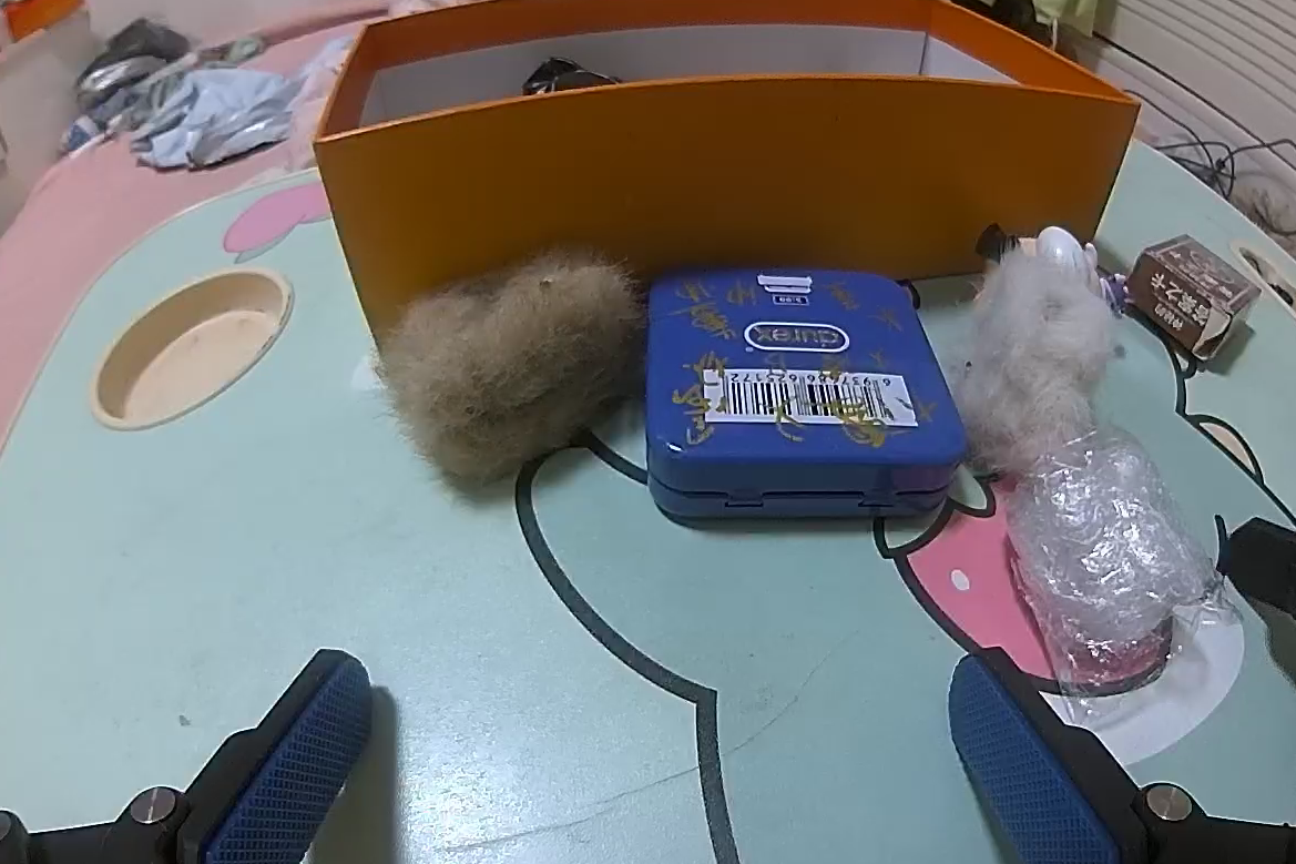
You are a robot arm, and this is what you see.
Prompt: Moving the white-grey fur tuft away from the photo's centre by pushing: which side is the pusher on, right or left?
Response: left

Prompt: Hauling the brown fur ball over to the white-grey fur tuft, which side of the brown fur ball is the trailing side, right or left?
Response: left

